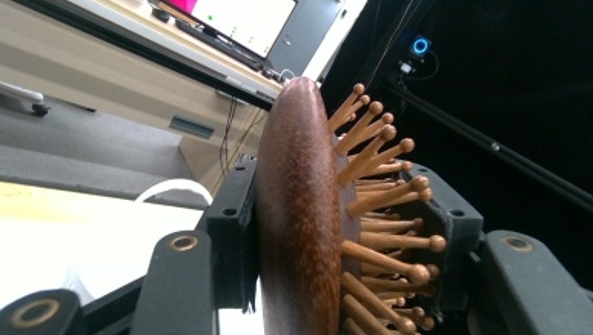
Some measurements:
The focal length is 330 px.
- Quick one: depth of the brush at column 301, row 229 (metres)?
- 0.07 metres.
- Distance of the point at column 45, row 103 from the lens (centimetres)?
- 172 centimetres.
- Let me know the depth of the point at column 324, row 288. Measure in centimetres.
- 7 centimetres.
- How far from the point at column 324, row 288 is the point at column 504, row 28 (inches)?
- 59 inches.
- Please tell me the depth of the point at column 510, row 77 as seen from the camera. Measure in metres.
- 1.20 metres.
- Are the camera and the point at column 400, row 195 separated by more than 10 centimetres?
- No.
